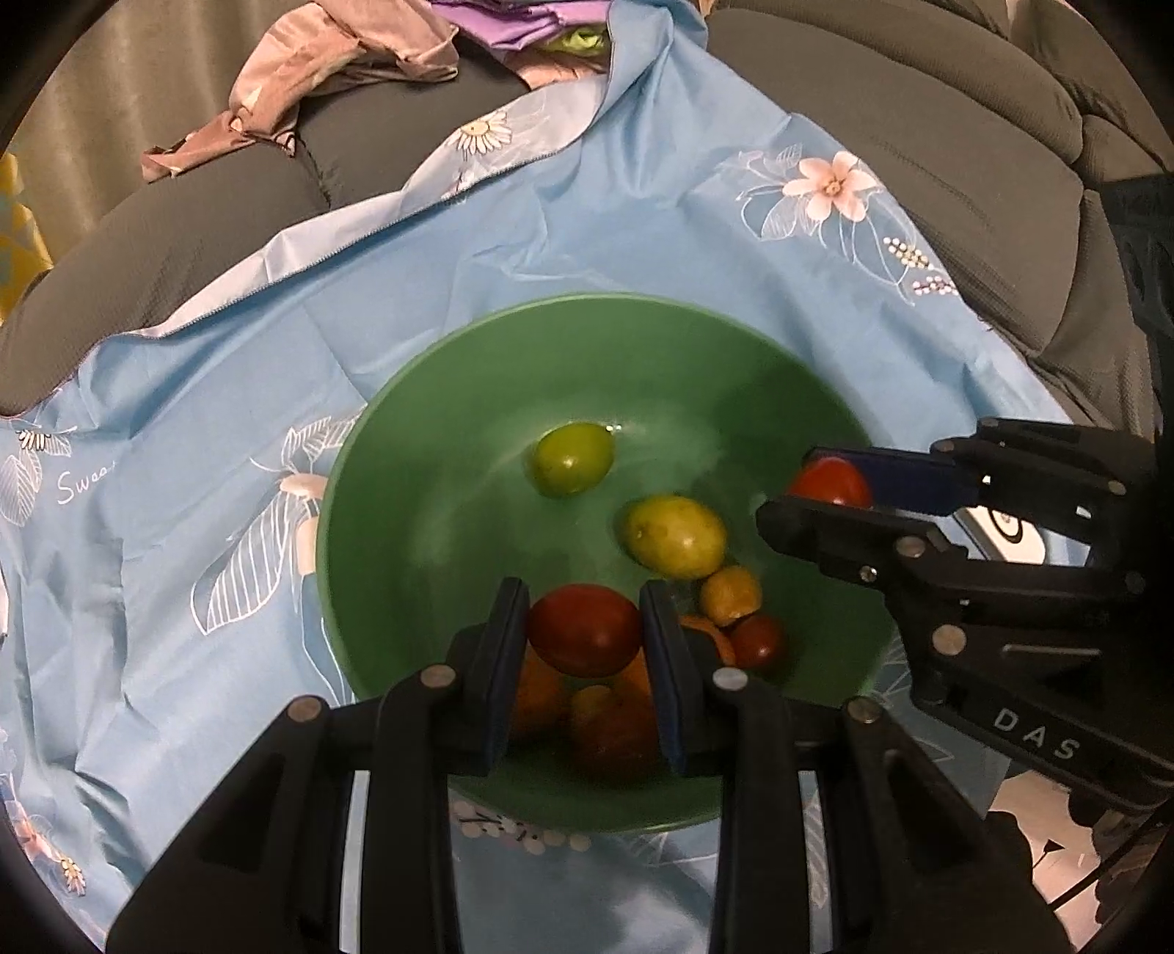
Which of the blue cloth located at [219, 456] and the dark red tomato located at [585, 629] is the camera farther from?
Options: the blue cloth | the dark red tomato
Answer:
the blue cloth
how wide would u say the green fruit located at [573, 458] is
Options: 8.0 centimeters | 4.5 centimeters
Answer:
4.5 centimeters
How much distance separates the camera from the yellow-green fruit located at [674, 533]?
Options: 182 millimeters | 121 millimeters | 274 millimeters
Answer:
182 millimeters
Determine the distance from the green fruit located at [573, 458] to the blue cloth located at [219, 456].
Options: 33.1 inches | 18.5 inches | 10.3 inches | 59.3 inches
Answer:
10.3 inches
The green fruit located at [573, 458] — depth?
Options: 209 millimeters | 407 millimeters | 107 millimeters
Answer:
209 millimeters
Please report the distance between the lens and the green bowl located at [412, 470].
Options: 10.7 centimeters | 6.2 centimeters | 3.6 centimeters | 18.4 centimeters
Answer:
18.4 centimeters
